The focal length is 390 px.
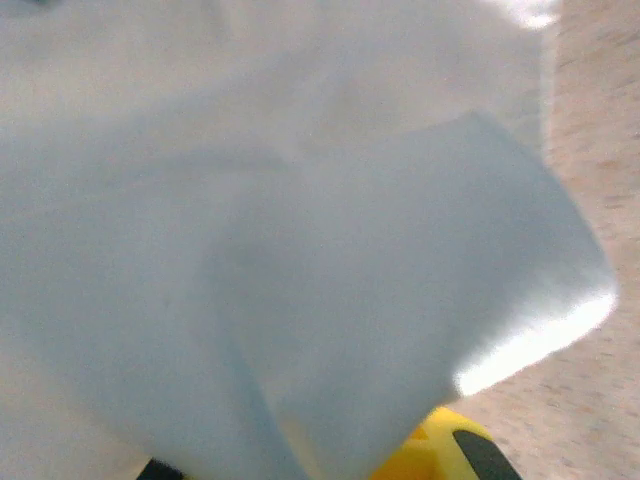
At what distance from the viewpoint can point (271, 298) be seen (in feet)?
0.492

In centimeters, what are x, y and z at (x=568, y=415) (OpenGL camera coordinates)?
(11.3, -7.8, -17.7)

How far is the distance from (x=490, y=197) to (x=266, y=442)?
0.440 ft

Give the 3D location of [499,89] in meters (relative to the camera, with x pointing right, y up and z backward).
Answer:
(0.071, 0.061, -0.154)

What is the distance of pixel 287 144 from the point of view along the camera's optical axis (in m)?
0.146

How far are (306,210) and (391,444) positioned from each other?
100 mm

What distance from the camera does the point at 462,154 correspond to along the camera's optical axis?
156 millimetres

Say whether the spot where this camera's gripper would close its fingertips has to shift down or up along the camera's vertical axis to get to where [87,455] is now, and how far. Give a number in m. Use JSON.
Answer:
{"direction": "down", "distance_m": 0.045}

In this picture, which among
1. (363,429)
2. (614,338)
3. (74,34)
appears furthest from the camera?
(614,338)

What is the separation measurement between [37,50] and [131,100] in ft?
0.109

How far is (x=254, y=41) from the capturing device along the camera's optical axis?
14.0cm

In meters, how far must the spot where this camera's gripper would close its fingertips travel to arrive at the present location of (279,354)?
0.061

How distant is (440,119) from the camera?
153mm

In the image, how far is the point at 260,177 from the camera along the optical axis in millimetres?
146

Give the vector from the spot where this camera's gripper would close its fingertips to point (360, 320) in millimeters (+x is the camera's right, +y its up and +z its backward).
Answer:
(14, 5, -60)

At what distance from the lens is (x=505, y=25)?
151 mm

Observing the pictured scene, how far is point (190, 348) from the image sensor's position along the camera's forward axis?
14.5 centimetres

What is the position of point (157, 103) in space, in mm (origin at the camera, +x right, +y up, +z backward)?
(-58, 50, -139)

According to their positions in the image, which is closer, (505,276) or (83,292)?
(83,292)

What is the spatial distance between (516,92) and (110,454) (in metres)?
0.211

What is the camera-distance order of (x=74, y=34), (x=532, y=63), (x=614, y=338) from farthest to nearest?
(x=614, y=338) → (x=532, y=63) → (x=74, y=34)

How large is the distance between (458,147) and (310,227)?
0.067 meters

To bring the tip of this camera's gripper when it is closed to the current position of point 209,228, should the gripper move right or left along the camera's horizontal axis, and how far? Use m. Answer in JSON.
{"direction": "left", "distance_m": 0.043}

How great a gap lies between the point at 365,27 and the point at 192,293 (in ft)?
0.387

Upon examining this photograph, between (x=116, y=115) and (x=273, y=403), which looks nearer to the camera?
(x=273, y=403)

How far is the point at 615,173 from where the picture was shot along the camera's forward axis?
16.5cm
